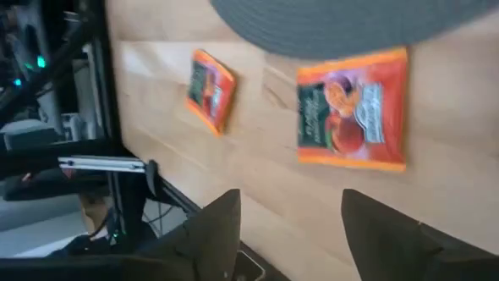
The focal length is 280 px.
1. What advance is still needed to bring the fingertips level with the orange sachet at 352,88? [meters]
0.07 m
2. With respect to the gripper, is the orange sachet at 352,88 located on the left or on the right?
right
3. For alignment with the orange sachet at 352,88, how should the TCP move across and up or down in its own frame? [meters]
right by 0.04 m, up by 0.04 m
